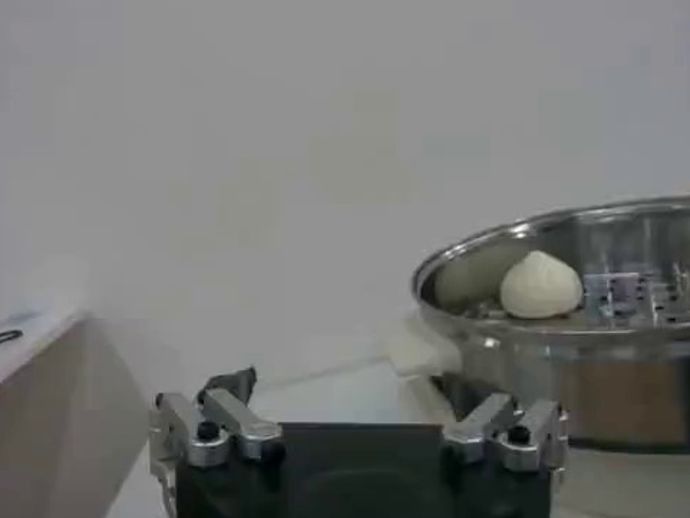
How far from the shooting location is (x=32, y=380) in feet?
2.50

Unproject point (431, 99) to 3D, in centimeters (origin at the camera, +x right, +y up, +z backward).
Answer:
(12.3, 22.9, -68.7)

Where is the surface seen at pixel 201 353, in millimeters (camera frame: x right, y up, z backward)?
(-236, -155, -767)

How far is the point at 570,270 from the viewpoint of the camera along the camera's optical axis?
0.45 metres

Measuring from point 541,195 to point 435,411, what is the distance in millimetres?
484

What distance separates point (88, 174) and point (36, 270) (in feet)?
0.59

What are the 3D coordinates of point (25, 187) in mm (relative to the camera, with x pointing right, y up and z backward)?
(-482, 108, -691)

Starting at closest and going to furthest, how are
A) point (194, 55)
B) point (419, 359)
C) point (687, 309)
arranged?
point (419, 359)
point (687, 309)
point (194, 55)

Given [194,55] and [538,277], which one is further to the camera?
[194,55]

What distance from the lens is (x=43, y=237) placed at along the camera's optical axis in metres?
0.71

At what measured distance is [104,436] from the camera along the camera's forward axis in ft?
2.62

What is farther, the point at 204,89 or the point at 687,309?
the point at 204,89

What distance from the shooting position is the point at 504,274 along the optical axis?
49.2 cm

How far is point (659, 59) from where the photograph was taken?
689mm

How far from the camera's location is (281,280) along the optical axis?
74.2 cm

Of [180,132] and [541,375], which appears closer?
[541,375]

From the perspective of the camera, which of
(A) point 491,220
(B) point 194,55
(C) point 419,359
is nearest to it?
(C) point 419,359

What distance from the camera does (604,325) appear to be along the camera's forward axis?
409 mm

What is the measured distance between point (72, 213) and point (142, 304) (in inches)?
6.89

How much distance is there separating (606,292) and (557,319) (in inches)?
2.55

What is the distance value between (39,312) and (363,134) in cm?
58.3

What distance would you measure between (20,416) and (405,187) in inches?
29.48

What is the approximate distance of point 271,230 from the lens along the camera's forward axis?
0.72 m
